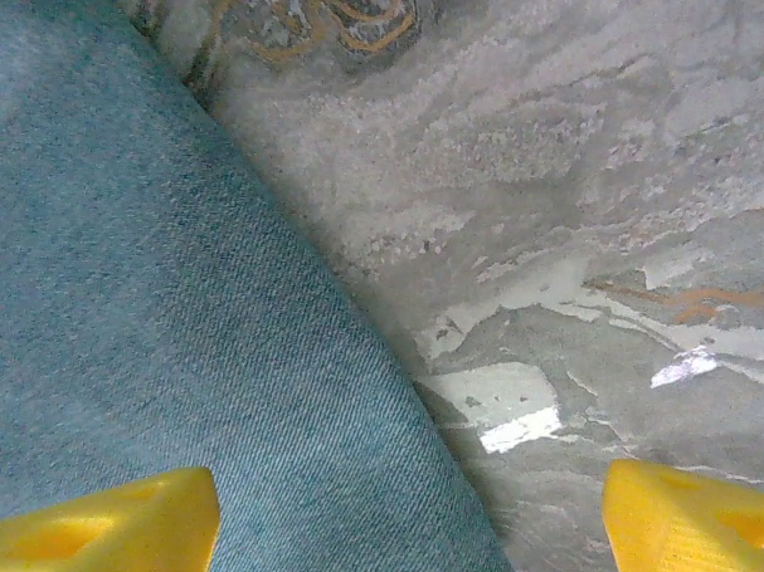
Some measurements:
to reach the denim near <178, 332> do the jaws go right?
No
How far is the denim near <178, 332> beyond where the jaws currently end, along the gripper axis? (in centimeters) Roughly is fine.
Approx. 3 cm
